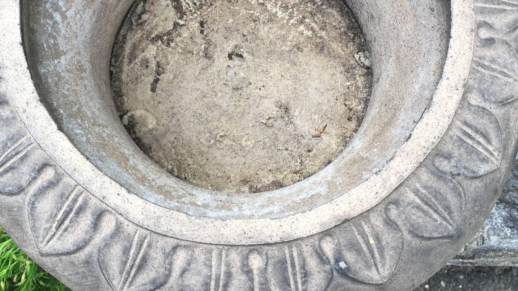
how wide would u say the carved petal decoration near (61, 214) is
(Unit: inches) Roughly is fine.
Roughly 3 inches.

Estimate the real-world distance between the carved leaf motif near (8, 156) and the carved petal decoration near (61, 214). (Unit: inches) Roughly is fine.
Roughly 3 inches.

